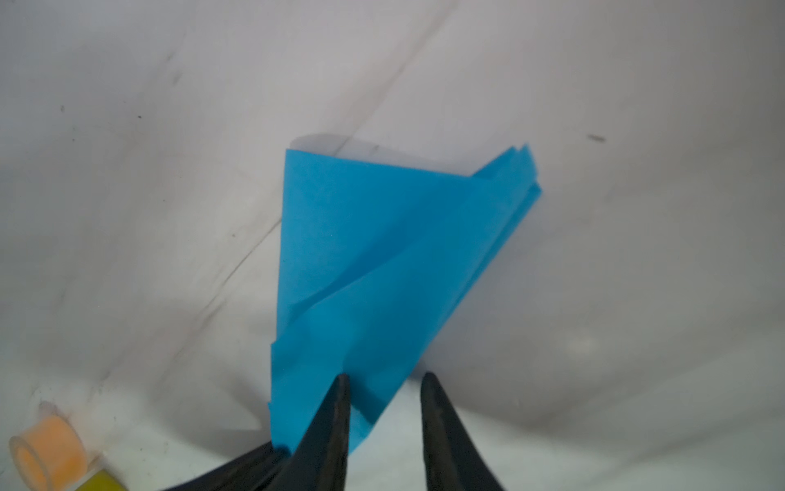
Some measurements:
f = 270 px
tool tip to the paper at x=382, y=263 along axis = 1.6 cm
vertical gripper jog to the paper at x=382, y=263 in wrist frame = Up by 3.8 cm
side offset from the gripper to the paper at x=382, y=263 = Right by 0.1 cm
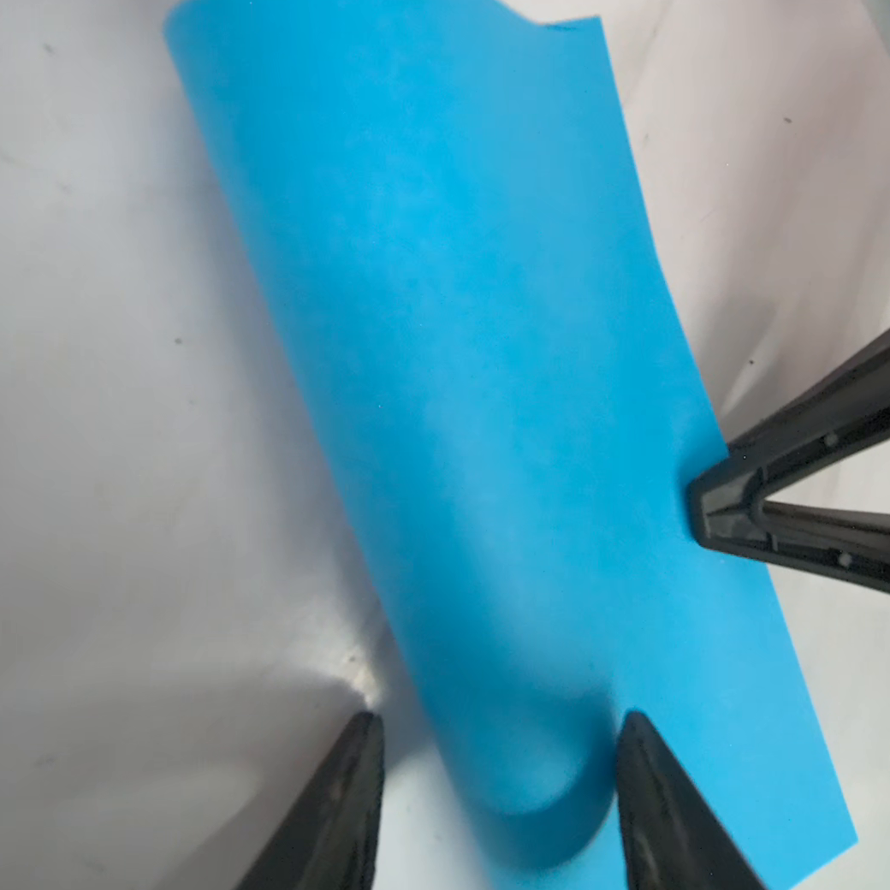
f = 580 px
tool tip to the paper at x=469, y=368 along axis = 2.2 cm
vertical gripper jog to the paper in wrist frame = Up by 5.5 cm
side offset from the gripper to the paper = Left by 0.4 cm
